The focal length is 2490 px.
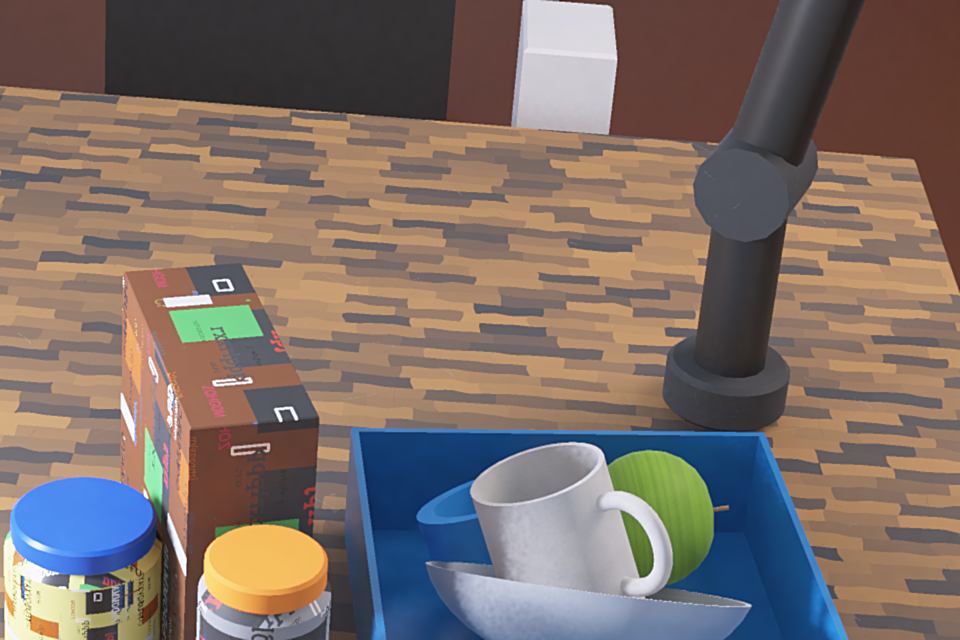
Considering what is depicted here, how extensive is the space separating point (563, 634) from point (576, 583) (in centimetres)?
3.4

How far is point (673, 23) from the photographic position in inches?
171.71

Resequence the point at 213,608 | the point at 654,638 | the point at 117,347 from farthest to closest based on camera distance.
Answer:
the point at 117,347 > the point at 654,638 > the point at 213,608

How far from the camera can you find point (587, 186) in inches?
80.22

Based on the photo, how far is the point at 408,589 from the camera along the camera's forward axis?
4.935ft

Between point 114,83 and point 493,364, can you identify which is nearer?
point 493,364

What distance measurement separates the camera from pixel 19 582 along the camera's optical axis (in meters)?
1.309

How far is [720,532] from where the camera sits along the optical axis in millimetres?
1589

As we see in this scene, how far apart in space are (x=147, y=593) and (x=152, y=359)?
125 millimetres

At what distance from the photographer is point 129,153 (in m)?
2.022

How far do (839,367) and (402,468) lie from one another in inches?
16.08

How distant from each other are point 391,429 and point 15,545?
0.963 ft

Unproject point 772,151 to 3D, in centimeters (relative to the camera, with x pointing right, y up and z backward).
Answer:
(19.0, 11.0, -161.9)

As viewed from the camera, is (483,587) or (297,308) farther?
(297,308)

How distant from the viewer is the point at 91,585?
1298mm

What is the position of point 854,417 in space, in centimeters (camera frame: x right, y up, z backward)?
(26.2, -6.8, -173.9)

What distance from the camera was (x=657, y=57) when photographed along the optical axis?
4216mm
